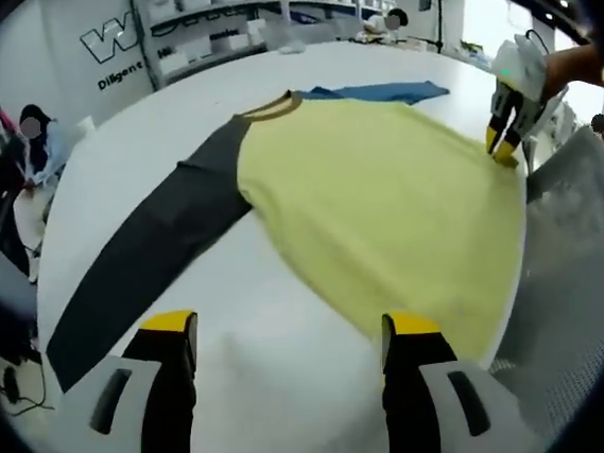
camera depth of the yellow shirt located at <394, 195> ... 0.21 meters.
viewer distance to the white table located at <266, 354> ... 0.13 meters.
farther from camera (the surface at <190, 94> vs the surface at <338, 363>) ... The surface at <190, 94>.
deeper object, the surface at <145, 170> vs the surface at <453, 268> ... The surface at <145, 170>.
